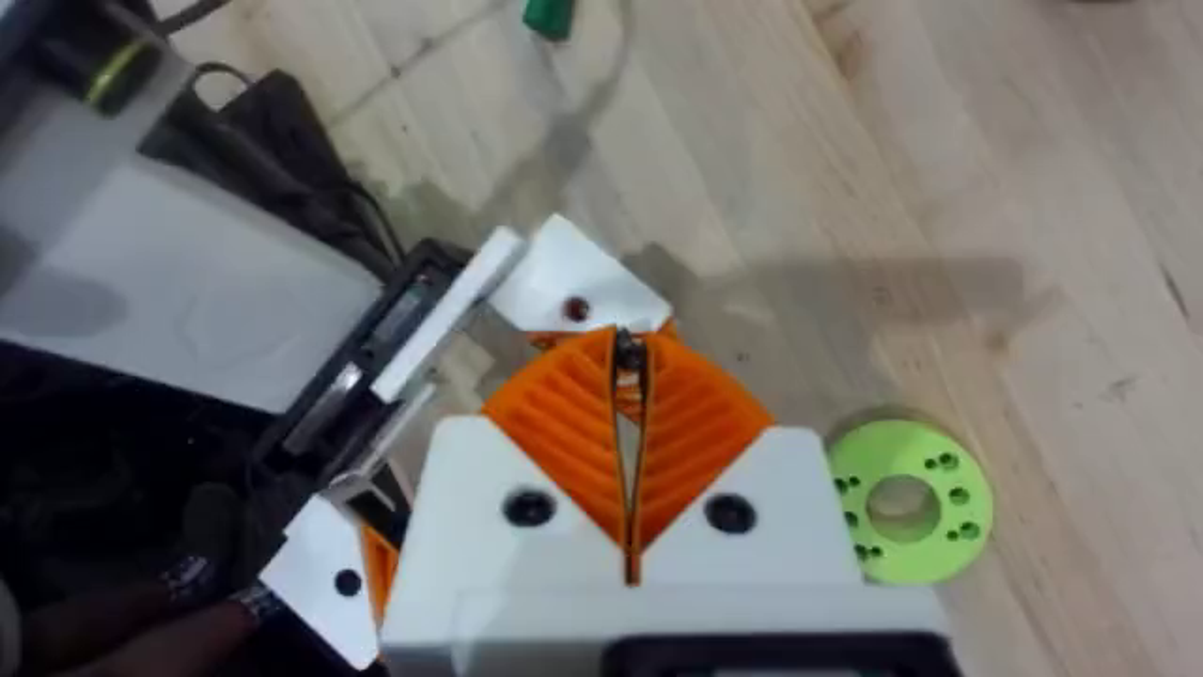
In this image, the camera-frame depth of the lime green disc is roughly three hundred sixty-six millimetres.
